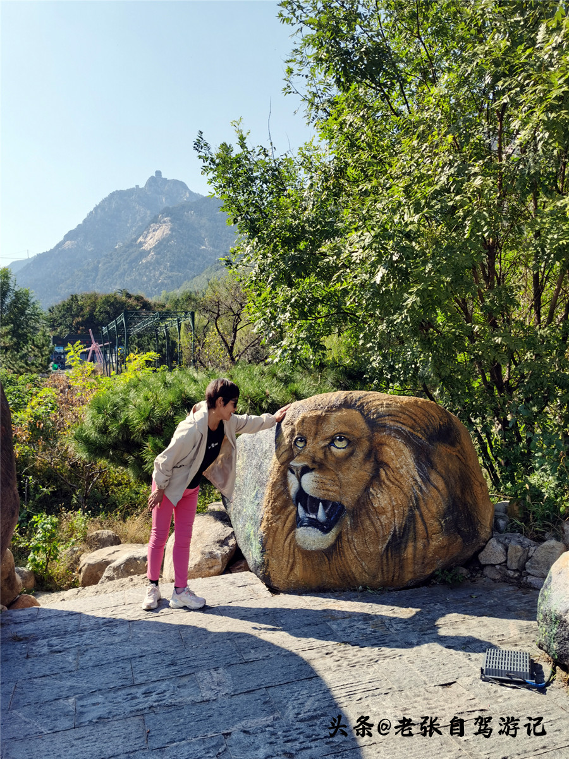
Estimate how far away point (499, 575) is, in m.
4.281
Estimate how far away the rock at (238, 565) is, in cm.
471.5
